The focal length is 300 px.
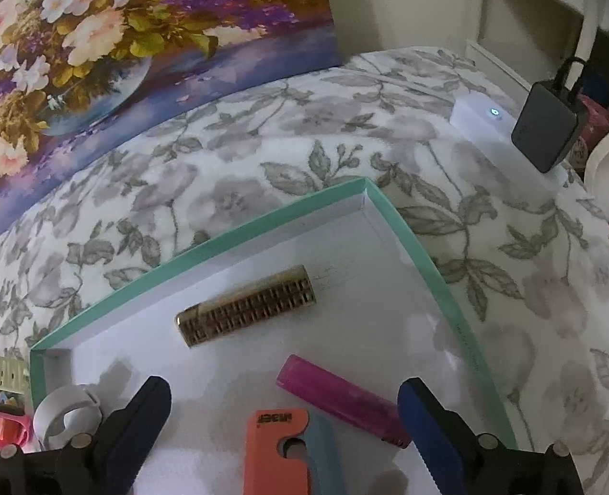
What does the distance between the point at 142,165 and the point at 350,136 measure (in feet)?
0.673

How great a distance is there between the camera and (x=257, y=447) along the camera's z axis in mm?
111

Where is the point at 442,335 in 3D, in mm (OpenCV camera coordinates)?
(80, 47, 150)

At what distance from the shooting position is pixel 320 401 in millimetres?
134

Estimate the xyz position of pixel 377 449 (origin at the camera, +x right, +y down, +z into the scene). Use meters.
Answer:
(0.041, 0.104, 0.125)

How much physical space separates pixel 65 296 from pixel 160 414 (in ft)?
0.664

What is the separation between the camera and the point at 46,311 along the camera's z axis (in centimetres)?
19.8

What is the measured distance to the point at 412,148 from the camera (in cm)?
22.1

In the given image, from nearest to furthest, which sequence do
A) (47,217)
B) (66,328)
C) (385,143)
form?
1. (66,328)
2. (385,143)
3. (47,217)

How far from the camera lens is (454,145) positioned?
221 mm

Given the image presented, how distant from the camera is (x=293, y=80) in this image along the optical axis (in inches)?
11.63

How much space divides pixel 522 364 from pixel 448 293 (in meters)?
0.078

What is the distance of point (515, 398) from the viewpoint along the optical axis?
126mm

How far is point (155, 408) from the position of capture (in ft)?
0.268

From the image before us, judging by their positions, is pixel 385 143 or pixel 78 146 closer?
pixel 385 143

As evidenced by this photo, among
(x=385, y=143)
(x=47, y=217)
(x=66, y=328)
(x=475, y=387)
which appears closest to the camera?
(x=475, y=387)

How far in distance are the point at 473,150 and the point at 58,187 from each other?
1.574ft

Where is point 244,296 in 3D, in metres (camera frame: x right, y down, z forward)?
(-0.034, 0.027, 0.160)

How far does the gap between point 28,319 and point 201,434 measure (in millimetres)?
240

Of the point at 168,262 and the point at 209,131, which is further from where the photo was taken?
the point at 209,131

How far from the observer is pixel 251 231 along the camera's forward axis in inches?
6.87

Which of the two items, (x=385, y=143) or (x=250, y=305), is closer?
(x=250, y=305)

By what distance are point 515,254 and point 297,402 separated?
177 mm
